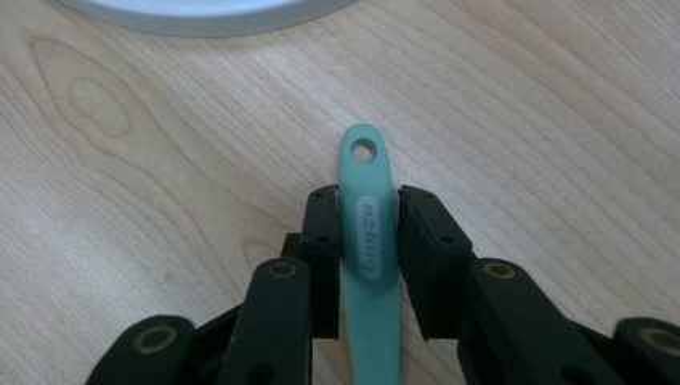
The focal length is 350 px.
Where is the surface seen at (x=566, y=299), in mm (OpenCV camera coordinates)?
(73, 34, 111)

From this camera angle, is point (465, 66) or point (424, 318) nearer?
point (424, 318)

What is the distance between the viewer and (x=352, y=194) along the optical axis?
9.1cm

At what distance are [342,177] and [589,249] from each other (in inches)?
3.36

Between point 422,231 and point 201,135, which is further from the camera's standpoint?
point 201,135

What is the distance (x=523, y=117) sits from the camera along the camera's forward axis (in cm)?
11.4

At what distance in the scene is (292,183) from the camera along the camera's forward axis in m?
0.113

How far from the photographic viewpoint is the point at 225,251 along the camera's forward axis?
11.2 cm

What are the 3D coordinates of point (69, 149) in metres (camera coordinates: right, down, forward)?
(-0.088, -0.014, 0.113)

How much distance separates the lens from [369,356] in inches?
3.46

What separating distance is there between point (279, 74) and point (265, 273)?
0.235ft

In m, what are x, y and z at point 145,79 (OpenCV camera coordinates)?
(-0.064, -0.037, 0.114)

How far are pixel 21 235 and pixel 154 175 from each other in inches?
1.83

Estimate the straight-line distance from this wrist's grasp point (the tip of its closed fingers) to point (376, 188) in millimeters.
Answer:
23

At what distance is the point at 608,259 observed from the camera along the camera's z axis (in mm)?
112

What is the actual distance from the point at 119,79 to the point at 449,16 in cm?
11.1

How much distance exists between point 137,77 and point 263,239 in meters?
0.068

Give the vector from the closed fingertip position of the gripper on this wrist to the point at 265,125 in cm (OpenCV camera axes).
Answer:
(-3.3, -2.8, 0.1)

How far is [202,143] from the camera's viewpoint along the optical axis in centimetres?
11.3

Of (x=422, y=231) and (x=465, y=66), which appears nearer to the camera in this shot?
(x=422, y=231)

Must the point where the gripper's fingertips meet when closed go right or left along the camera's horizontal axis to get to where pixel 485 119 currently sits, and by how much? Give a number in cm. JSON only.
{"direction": "right", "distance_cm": 3.9}

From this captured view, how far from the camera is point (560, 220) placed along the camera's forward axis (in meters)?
0.112

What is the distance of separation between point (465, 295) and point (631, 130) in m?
0.092

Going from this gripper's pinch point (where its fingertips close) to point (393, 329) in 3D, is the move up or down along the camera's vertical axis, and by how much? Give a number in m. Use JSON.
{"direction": "down", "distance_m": 0.028}

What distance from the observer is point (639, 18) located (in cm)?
11.5
